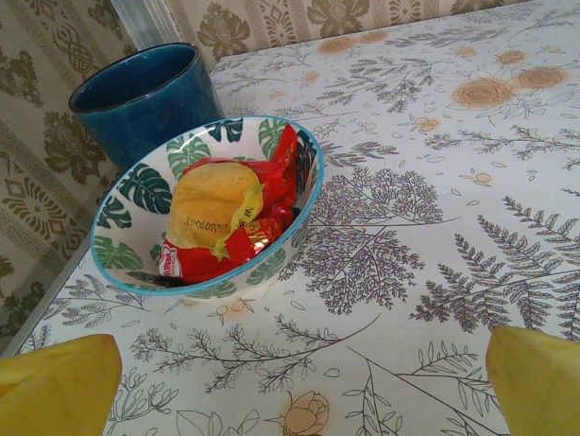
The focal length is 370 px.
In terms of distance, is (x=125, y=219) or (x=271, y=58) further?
(x=271, y=58)

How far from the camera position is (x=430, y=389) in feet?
0.482

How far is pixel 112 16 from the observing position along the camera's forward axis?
40.2 cm

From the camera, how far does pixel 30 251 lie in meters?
0.311

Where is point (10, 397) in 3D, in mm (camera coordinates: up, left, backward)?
(-32, 49, -65)

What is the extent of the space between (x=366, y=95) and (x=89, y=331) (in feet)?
0.871

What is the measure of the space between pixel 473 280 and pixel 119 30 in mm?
438

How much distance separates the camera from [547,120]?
232 millimetres

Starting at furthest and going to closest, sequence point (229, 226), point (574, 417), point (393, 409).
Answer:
1. point (229, 226)
2. point (393, 409)
3. point (574, 417)

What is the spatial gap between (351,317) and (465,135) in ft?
0.492

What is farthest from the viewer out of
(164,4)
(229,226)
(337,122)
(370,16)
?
(164,4)

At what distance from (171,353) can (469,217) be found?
174 mm

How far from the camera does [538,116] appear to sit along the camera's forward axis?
23.7 cm

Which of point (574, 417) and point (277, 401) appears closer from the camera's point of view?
point (574, 417)

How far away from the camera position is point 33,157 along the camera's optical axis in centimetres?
31.5

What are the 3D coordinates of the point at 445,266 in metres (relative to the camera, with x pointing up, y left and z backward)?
(-0.024, -0.077, -0.182)

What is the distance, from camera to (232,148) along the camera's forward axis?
23.1 cm

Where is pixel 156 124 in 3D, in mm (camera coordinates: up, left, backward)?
(57, 81, -222)

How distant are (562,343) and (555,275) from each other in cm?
10.5

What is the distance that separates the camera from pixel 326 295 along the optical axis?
0.189 m

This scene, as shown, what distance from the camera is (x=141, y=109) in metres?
0.212

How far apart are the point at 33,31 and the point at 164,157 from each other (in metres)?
0.214

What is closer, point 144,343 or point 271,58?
point 144,343
